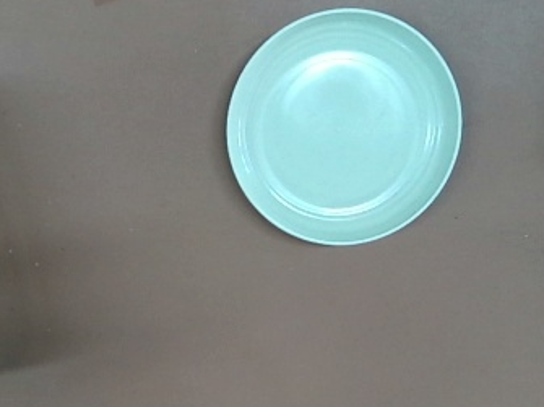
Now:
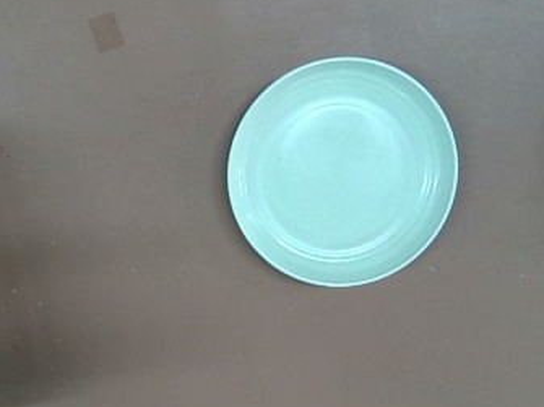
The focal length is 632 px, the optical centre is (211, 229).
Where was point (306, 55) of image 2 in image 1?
[307, 8]
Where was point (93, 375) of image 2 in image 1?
[91, 336]
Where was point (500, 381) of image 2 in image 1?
[503, 343]
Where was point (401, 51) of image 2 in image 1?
[405, 3]
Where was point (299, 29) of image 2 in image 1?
out of view
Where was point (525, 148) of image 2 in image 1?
[530, 104]
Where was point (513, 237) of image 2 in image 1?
[518, 195]
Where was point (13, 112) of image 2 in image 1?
[9, 68]
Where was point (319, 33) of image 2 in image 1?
out of view
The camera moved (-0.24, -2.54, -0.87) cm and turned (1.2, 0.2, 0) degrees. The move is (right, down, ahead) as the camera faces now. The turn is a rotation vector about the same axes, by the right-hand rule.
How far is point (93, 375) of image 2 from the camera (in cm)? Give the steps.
Same point in image 1: (91, 336)
Lens distortion: small
Corrected for the turn = (91, 336) rotated by (-1.2, -0.2, 0) degrees = (88, 350)
Shift in y = 350 - 375 = -25 px
Pixels from centre = 350 - 229 = 121 px
Depth = (focal length * move down - pixels from centre * move ahead) / shift = (632 * (-2.54) - 121 * (-0.87)) / (-25) = (-1605.28 - (-105.27)) / (-25) = -1500.01 / (-25) = 60.0 cm
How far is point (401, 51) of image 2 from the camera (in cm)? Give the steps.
Same point in image 1: (405, 3)
Lens distortion: small
Corrected for the turn = (405, 3) rotated by (-1.2, -0.2, 0) degrees = (401, 18)
Shift in y = 18 - 51 = -33 px
Pixels from centre = 18 - 229 = -211 px
Depth = (focal length * move down - pixels from centre * move ahead) / shift = (632 * (-2.54) - (-211) * (-0.87)) / (-33) = (-1605.28 - 183.57) / (-33) = -1788.85 / (-33) = 54.2 cm
